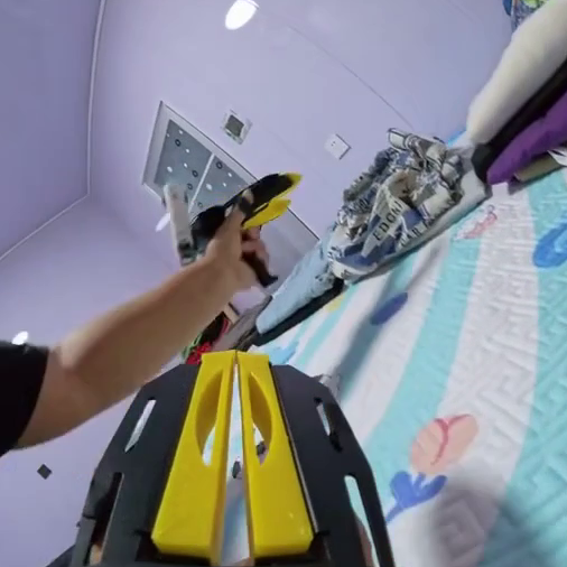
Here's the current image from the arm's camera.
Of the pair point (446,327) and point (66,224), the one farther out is point (66,224).
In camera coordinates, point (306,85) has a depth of 1.46 m.
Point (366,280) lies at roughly 0.63 m from the camera.
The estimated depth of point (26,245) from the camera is 2.51 m.
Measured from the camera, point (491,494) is 0.12 m away.
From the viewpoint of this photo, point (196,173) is 2.22 m away.
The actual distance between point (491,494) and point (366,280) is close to 0.52 m.
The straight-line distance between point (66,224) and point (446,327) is 3.54 m.
